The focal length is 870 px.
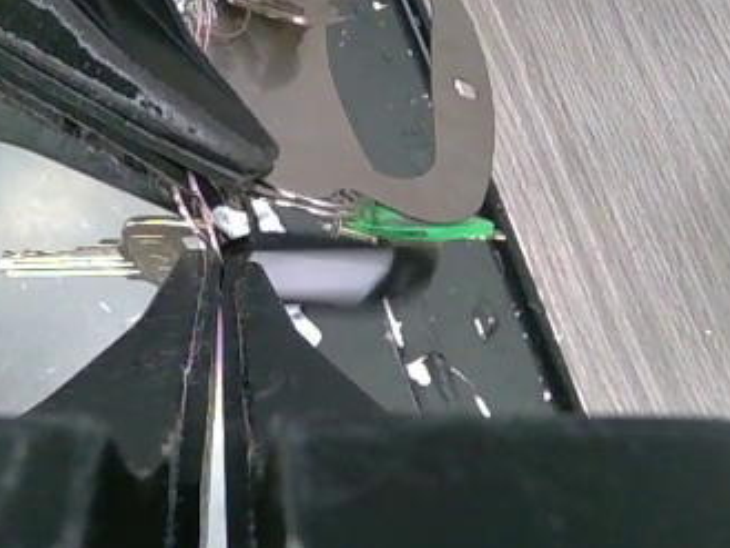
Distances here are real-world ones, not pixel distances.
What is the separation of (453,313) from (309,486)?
38.1cm

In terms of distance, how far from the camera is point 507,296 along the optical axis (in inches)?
15.82

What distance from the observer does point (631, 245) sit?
37.7 centimetres

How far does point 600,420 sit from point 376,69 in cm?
39.3

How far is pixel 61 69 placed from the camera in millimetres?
126

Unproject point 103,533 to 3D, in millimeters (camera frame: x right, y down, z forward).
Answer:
(-12, 12, 41)

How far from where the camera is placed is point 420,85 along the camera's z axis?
1.336 ft

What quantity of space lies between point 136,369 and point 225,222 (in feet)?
0.216

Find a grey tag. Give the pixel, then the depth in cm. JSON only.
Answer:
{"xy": [407, 94], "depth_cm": 41.0}

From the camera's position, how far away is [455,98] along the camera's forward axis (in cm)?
22.2

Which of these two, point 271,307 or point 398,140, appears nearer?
point 271,307

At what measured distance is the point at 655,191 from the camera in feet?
1.216

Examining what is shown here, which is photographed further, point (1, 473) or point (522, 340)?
point (522, 340)

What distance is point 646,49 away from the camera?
365 mm

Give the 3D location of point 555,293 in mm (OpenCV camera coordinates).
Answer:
(80, 7, 392)

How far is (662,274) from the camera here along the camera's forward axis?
37.3 centimetres

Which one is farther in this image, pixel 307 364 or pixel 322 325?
pixel 322 325

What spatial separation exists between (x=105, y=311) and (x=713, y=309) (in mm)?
317
